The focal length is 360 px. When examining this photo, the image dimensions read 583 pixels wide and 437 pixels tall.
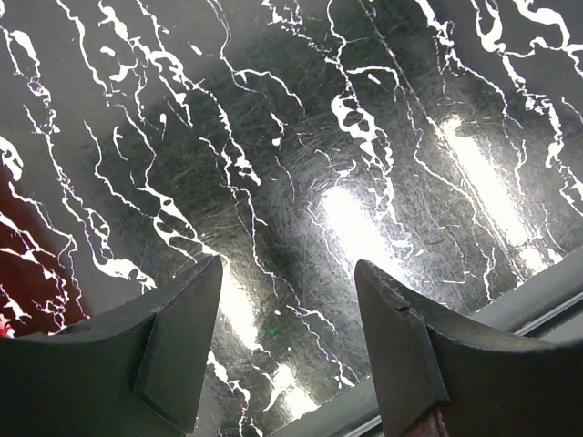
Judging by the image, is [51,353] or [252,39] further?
[252,39]

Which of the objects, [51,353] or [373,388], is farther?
[373,388]

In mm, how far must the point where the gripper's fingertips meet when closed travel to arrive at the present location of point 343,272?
137

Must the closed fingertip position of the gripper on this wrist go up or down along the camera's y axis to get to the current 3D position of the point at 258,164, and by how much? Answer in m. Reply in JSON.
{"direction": "up", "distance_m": 0.064}

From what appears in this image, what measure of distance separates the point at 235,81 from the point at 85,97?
11.8cm

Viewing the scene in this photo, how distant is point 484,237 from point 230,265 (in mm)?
201

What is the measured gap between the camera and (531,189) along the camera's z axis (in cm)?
28.0

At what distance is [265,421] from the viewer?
278mm

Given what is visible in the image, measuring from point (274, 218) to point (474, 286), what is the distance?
0.547 ft

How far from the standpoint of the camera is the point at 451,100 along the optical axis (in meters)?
0.278

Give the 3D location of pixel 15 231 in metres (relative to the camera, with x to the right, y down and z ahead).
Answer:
(-0.218, 0.008, 0.275)

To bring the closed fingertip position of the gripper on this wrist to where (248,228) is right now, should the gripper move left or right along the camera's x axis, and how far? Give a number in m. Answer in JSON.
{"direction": "left", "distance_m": 0.033}

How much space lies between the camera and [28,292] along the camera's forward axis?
0.903ft

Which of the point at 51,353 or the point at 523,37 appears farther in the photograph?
the point at 523,37

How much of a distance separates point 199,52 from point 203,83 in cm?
2.5

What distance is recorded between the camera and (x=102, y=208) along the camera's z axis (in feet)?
0.904

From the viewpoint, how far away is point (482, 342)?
2.53 inches

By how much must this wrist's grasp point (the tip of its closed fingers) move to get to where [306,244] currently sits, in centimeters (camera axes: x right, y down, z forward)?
(1.3, -0.2, 12.9)

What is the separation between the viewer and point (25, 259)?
27.5 centimetres

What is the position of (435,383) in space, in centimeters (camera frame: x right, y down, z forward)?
(2.8, 3.1, 6.8)

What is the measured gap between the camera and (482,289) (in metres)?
0.280

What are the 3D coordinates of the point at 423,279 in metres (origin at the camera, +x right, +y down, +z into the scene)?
(0.103, 0.046, 0.279)

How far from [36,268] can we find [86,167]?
0.088 meters

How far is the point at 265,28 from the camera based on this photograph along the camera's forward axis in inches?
10.88

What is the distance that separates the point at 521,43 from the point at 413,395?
0.309 m
